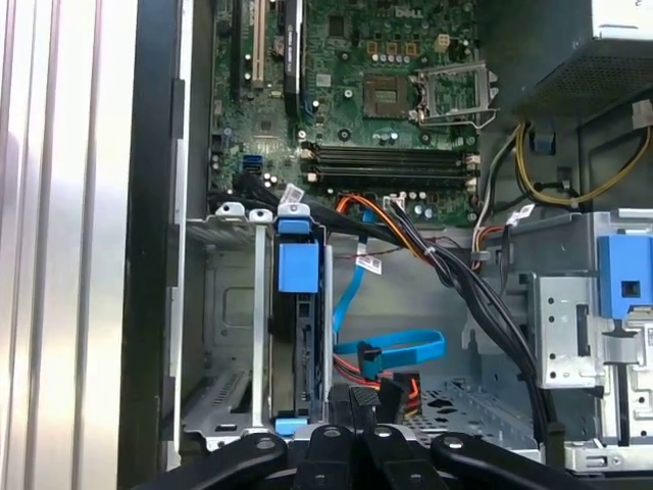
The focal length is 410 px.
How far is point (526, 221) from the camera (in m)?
0.301
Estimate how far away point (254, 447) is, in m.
0.108
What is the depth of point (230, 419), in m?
0.233
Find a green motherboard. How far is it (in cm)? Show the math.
Position in the image: (368, 56)
Edges: (212, 113), (461, 113)
Apparent span = 461 − 212 = 249 px
True span ≈ 22.1 cm
Depth = focal length × true span ÷ apparent span = 410 × 22.1 ÷ 249 = 36.4 cm
